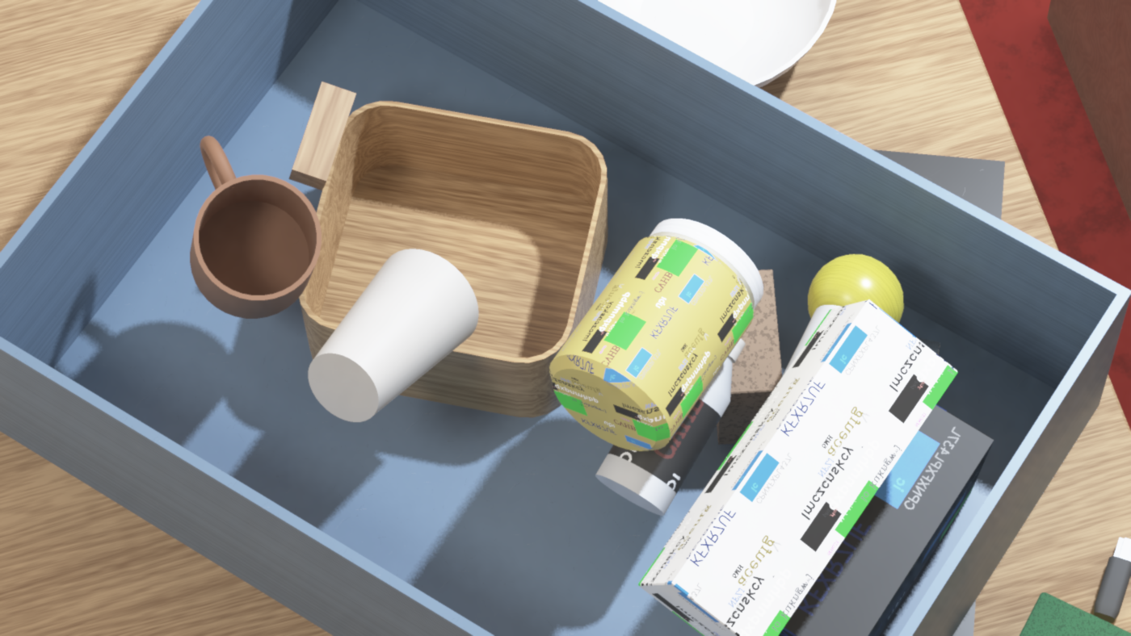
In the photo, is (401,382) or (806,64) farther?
(806,64)

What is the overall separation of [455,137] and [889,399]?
39.7 centimetres

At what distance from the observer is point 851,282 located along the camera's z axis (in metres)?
2.131

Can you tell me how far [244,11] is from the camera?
7.354ft

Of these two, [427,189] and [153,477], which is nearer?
[153,477]

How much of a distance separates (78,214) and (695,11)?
0.467 meters

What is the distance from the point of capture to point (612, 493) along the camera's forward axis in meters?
2.215

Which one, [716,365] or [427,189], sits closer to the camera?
[716,365]

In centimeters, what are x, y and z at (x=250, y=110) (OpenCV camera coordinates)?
(-21.5, -14.2, 233.7)

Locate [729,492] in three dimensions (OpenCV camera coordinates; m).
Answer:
(0.095, 0.102, 1.997)

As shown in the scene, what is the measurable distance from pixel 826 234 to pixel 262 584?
433 millimetres

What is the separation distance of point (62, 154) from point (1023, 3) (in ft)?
4.341

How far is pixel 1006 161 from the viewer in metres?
2.316

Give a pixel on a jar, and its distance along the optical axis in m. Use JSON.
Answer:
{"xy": [657, 335], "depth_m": 2.038}

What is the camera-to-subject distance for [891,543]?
209.2cm

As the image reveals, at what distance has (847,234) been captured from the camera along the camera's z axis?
2232mm

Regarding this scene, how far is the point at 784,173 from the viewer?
221.2 cm

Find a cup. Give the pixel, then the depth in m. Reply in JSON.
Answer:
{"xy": [393, 334], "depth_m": 2.079}

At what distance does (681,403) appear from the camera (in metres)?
2.046
